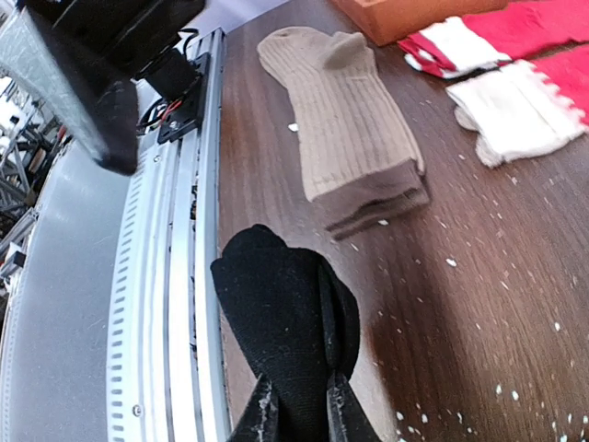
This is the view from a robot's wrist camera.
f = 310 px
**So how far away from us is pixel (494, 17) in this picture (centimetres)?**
22.3 centimetres

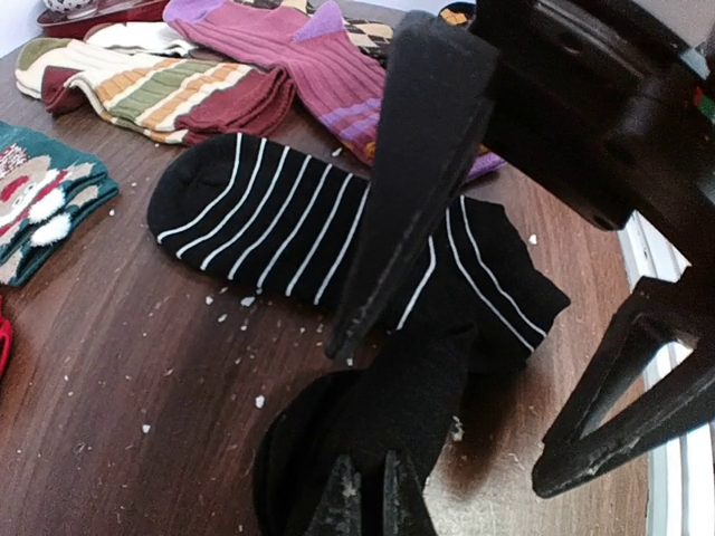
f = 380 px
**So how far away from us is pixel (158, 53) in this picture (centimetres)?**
25.8 centimetres

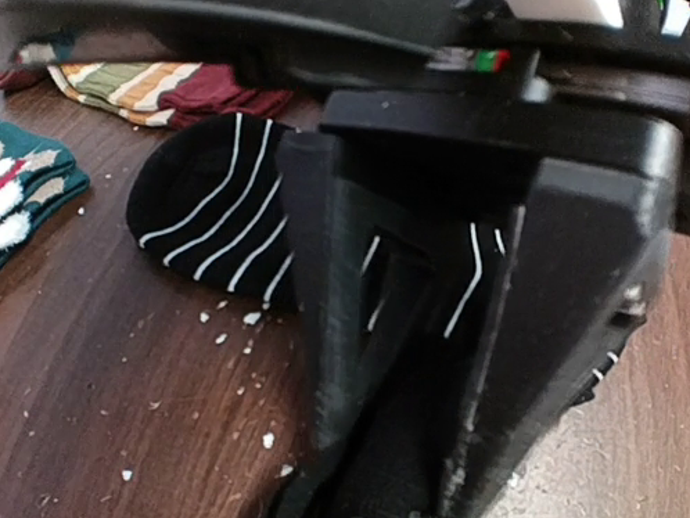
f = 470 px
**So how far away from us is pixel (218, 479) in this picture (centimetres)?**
11.2 centimetres

